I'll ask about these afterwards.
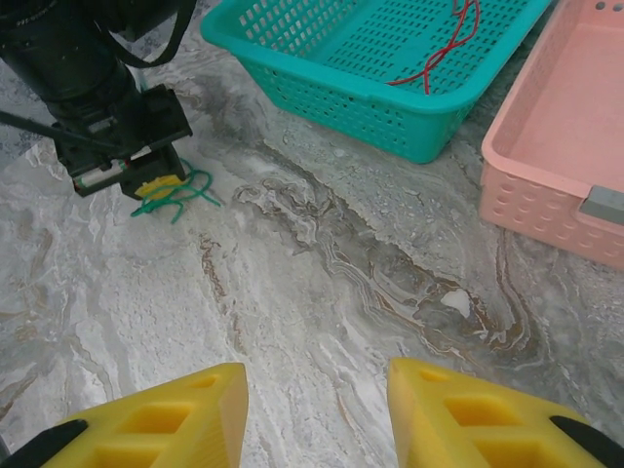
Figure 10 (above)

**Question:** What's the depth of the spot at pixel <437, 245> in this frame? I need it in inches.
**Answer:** Looks like 11.9 inches.

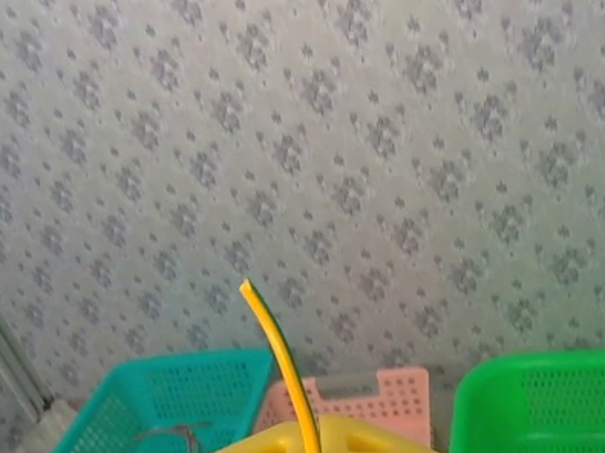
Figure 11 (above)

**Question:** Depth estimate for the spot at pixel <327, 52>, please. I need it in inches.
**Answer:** Maybe 25.2 inches.

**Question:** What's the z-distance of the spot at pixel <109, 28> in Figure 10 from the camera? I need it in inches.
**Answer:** Its depth is about 9.4 inches.

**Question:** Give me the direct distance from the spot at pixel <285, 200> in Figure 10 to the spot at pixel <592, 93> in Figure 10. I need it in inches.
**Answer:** About 11.7 inches, straight-line.

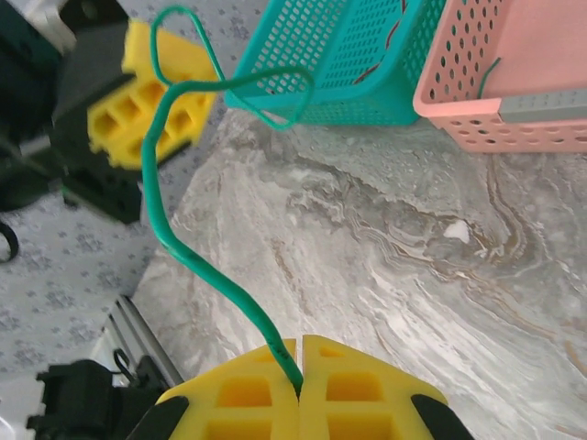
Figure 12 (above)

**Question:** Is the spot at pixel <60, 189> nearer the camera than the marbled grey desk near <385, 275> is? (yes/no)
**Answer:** Yes.

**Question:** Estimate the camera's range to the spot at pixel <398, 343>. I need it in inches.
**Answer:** It's roughly 11.5 inches from the lens.

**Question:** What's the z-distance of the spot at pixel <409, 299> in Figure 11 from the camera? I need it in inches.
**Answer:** Somewhere near 30.2 inches.

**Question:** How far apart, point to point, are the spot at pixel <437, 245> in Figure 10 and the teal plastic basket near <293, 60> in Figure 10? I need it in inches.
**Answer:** Estimated: 7.1 inches.

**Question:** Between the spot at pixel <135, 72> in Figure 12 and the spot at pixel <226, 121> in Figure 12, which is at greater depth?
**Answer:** Probably the spot at pixel <226, 121> in Figure 12.

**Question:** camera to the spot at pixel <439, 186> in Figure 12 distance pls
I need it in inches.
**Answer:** Maybe 12.6 inches.

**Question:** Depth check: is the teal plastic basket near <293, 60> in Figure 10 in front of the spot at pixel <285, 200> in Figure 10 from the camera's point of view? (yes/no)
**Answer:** Yes.

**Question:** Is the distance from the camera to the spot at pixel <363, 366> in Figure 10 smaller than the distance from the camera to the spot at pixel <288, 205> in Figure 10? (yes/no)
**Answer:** Yes.

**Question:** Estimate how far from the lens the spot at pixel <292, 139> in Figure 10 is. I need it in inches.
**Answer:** The spot at pixel <292, 139> in Figure 10 sits about 15.5 inches away.

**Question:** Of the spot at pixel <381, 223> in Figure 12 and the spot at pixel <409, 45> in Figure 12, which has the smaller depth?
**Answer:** That's the spot at pixel <409, 45> in Figure 12.

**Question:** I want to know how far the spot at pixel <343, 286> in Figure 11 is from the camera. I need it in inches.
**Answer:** It's about 30.9 inches away.

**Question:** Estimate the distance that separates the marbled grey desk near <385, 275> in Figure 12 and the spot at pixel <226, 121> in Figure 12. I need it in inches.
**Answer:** They're about 18.8 inches apart.

